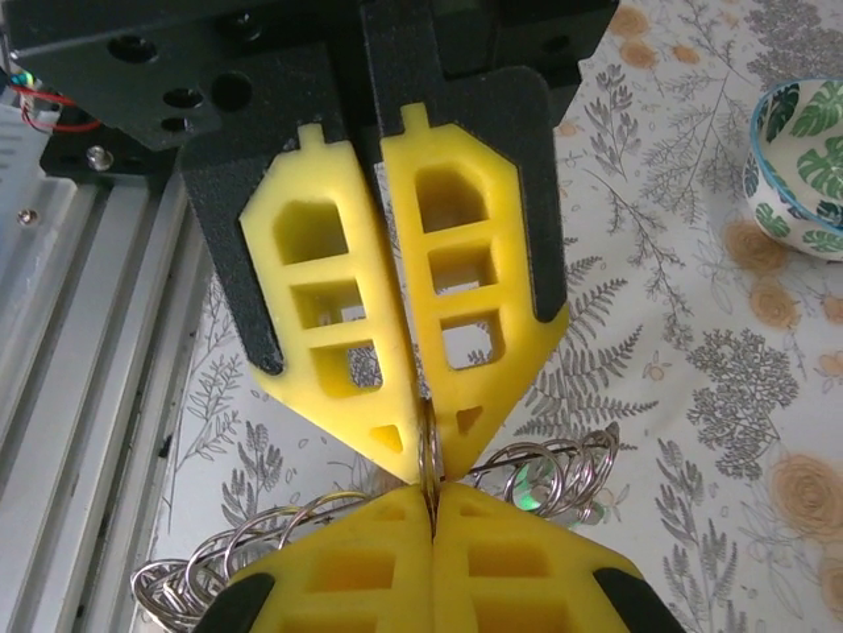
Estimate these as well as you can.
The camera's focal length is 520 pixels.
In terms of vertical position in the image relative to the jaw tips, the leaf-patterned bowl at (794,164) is further up.
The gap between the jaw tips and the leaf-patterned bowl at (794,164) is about 36 cm.
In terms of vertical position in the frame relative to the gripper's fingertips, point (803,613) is further down.
